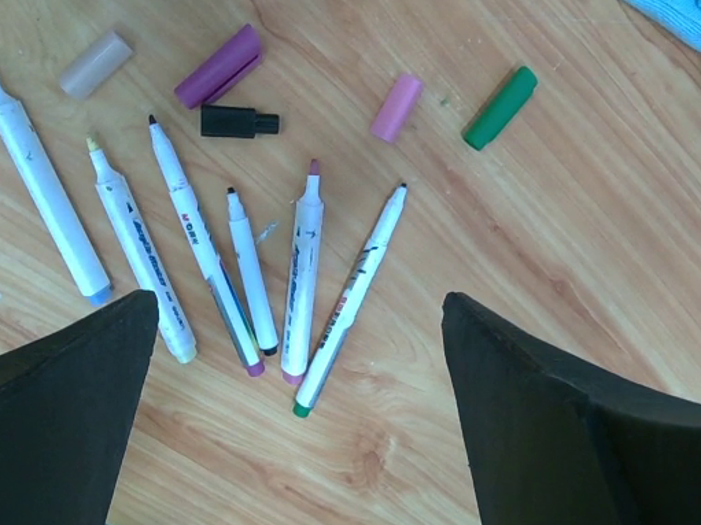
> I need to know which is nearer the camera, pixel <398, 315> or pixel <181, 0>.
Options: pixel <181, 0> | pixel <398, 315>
pixel <181, 0>
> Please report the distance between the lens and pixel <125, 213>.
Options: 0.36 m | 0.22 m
0.22 m
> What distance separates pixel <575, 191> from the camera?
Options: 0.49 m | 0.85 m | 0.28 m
0.28 m
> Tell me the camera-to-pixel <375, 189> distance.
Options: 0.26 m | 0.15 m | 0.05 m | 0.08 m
0.26 m
